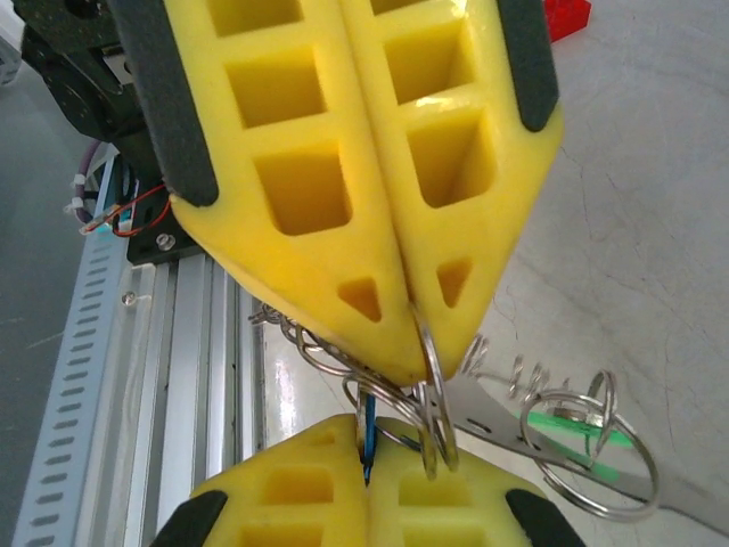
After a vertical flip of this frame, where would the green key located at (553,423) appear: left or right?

Right

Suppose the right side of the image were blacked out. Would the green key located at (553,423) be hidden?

Yes

